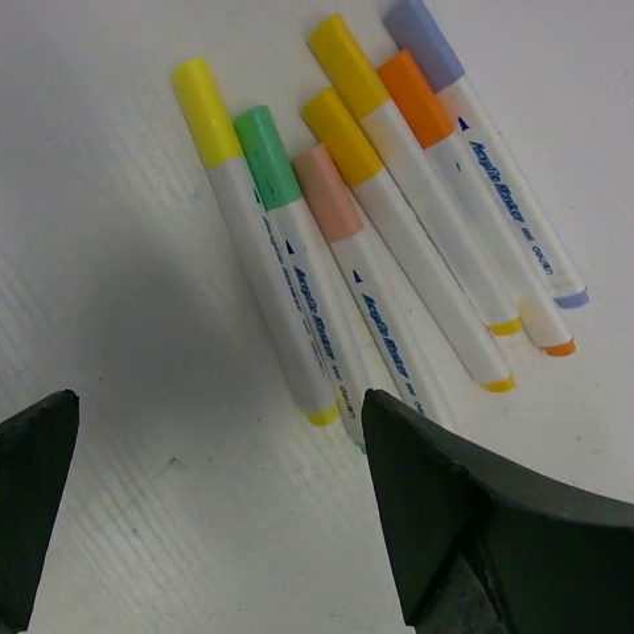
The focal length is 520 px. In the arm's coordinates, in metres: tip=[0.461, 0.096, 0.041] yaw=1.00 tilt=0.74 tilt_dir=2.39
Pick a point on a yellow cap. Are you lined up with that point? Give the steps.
Yellow cap: pixel (204, 108)
Going straight down, the gripper lands at: (216, 383)
Offset right in the image ~ -0.005 m
Offset up in the image ~ 0.086 m
Image right, in the arm's axes = (cos(yaw), sin(yaw)) = (cos(1.00), sin(1.00)) = (0.540, 0.841)
Image up, in the arm's axes = (-sin(yaw), cos(yaw)) = (-0.841, 0.540)
Move = offset right * image right + offset up * image up = -0.005 * (0.540, 0.841) + 0.086 * (-0.841, 0.540) = (-0.075, 0.042) m
New position = tip + move = (0.461, 0.096) + (-0.075, 0.042) = (0.386, 0.138) m
Distance to move = sqrt((-0.075)**2 + 0.042**2) = 0.086 m
Lined up (within 0.02 m)? 0.086 >= 0.02, so no
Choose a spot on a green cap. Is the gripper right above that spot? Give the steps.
Green cap: pixel (256, 132)
Going straight down, the gripper lands at: (216, 383)
Offset right in the image ~ 0.012 m
Offset up in the image ~ 0.080 m
Image right, in the arm's axes = (cos(yaw), sin(yaw)) = (cos(1.00), sin(1.00)) = (0.540, 0.841)
Image up, in the arm's axes = (-sin(yaw), cos(yaw)) = (-0.841, 0.540)
Move = offset right * image right + offset up * image up = 0.012 * (0.540, 0.841) + 0.080 * (-0.841, 0.540) = (-0.061, 0.053) m
New position = tip + move = (0.461, 0.096) + (-0.061, 0.053) = (0.400, 0.149) m
Distance to move = sqrt((-0.061)**2 + 0.053**2) = 0.081 m
Lined up (within 0.02 m)? 0.081 >= 0.02, so no
